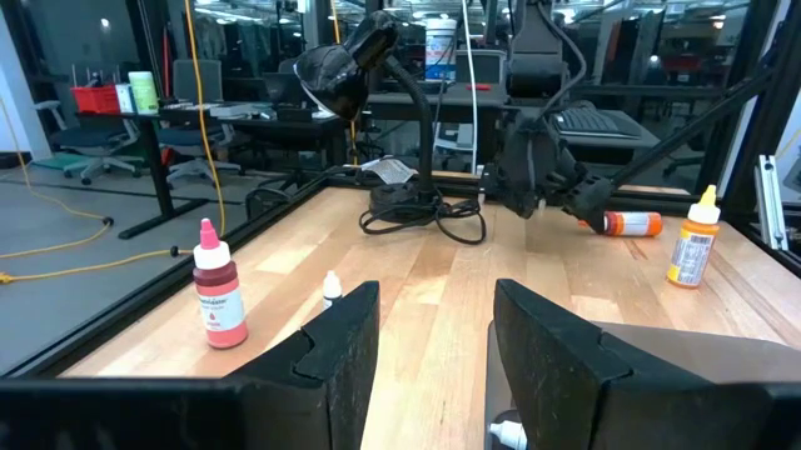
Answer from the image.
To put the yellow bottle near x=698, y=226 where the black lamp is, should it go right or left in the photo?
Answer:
Left
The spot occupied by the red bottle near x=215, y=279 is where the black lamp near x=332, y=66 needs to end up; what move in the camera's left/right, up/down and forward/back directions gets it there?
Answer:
5.0 centimetres left, then 28.8 centimetres down, then 27.0 centimetres back
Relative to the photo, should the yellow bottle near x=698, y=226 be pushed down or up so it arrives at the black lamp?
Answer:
Up
